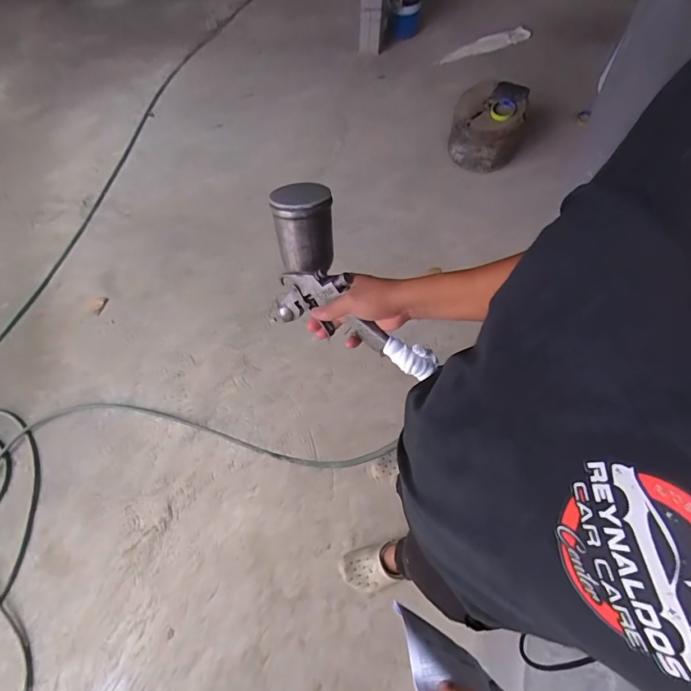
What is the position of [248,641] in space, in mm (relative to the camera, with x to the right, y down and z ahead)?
(-260, 795, 1144)

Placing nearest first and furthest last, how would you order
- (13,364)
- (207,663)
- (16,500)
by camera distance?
1. (207,663)
2. (16,500)
3. (13,364)

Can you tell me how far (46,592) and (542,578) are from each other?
150.7cm

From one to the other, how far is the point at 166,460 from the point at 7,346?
0.79 m

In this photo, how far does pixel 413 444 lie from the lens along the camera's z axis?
1.330 feet

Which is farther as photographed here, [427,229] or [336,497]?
[427,229]

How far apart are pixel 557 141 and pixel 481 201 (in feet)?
1.52

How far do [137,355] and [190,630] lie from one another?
887mm

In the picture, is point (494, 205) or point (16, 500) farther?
point (494, 205)

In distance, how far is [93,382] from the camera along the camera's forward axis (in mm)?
1493

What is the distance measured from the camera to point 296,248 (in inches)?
21.72

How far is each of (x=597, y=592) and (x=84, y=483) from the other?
59.49 inches

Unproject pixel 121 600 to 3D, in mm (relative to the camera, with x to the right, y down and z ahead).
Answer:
(-631, 720, 1202)

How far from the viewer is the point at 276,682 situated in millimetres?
1120

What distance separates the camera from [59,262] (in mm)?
1735

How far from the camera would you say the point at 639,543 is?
0.576 ft

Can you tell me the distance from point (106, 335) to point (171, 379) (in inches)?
13.02

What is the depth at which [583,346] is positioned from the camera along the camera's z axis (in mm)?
210

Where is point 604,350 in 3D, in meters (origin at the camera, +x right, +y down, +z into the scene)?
(0.121, 0.002, 0.200)

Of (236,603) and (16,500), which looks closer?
(236,603)

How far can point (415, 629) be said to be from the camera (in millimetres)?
585

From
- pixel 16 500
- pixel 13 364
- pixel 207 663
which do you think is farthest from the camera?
pixel 13 364

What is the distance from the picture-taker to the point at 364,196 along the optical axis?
1696 mm
